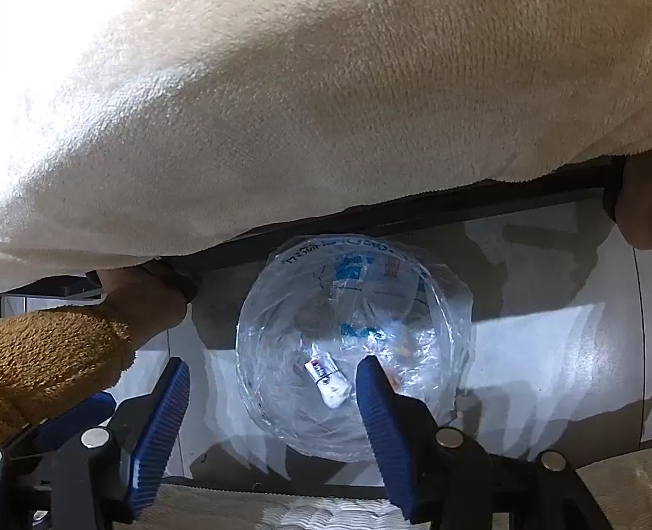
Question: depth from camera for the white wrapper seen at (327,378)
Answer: 49.9 centimetres

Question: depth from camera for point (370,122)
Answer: 13.1 centimetres

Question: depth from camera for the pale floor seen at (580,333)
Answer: 40.5 centimetres

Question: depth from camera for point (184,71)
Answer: 9.8 centimetres

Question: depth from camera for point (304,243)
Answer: 42.1 centimetres

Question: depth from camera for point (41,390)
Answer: 27.8 centimetres

